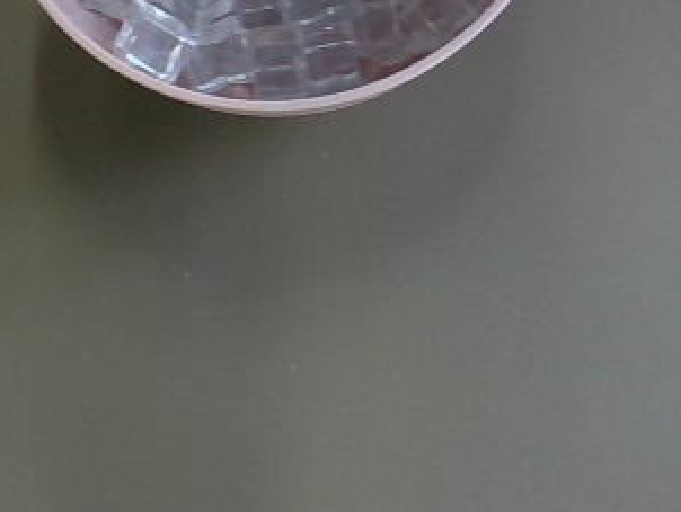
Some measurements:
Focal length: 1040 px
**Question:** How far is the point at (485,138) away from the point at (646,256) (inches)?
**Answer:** Around 3.1 inches.

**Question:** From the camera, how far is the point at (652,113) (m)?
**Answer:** The point at (652,113) sits about 0.441 metres away.

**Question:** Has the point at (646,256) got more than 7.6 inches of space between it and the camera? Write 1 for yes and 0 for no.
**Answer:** 1

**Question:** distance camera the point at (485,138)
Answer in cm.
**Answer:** Looks like 43.8 centimetres.

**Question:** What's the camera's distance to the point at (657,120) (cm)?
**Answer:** Roughly 44.1 centimetres from the viewpoint.

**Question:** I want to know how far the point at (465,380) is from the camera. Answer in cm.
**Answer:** Depth: 42.8 centimetres.

